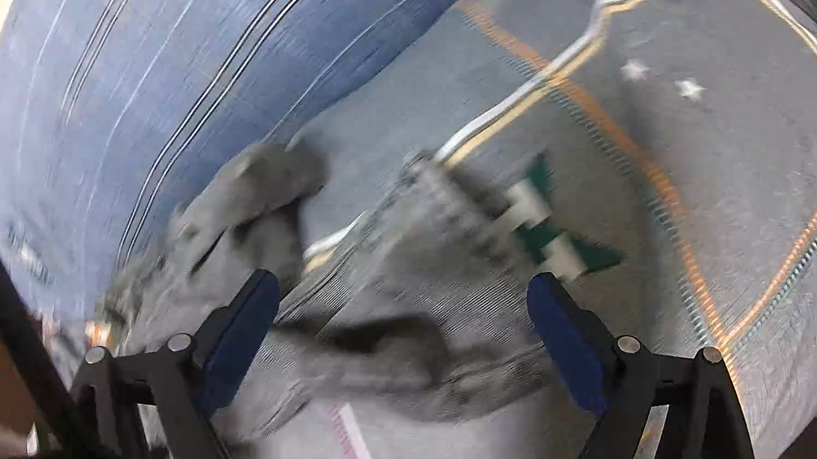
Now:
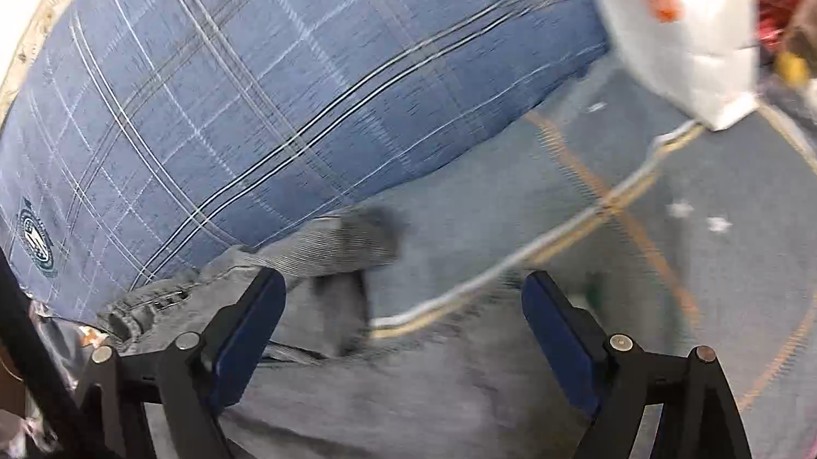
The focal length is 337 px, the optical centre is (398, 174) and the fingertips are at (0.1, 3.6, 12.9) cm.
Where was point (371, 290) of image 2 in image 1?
[304, 219]
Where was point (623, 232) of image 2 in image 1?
[570, 104]
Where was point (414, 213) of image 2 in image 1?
[345, 127]
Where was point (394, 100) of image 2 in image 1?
[306, 14]
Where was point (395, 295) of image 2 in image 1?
[326, 220]
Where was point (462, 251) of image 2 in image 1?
[392, 156]
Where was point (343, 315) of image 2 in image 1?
[272, 254]
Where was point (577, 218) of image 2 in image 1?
[514, 96]
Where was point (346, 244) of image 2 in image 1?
[262, 181]
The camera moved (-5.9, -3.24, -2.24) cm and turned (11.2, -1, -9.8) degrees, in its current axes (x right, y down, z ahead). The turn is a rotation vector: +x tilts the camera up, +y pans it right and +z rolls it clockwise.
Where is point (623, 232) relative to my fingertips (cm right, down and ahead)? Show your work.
In image 1: (570, 104)
Lens distortion: too large to triangulate
Estimated depth: about 21.8 cm
Right of the camera: about 17.6 cm
Down from the camera: about 4.5 cm
Offset = (right, down, depth) - fingertips = (17.6, 4.5, 21.8) - (0.1, 3.6, 12.9) = (17.5, 0.9, 8.9) cm
Would the fingertips close on that exact spot? no
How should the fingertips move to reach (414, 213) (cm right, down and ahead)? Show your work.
In image 1: (345, 127)
Lens distortion: small
Without the rotation = (345, 127) rotated by (-11.2, 1, 9.8) degrees = (355, 185)
Disparity in x = 355 - 414 = -59 px
Pixels from centre = 355 - 398 = -43 px
Depth = (focal length * move right - pixels from centre * move ahead) / disparity = (337 * (-5.9) - (-43) * (-2.24)) / (-59) = (-1988.3 - 96.32) / (-59) = -2084.62 / (-59) = 35.3 cm
Right of the camera = (x - centre x) * depth / focal length = (414 - 398) * 35.3 / 337 = 1.7 cm
Down from the camera = (y - centre y) * depth / focal length = (213 - 174) * 35.3 / 337 = 4.1 cm
Offset = (right, down, depth) - fingertips = (1.7, 4.1, 35.3) - (0.1, 3.6, 12.9) = (1.6, 0.5, 22.4) cm
Would the fingertips close on that exact spot? no
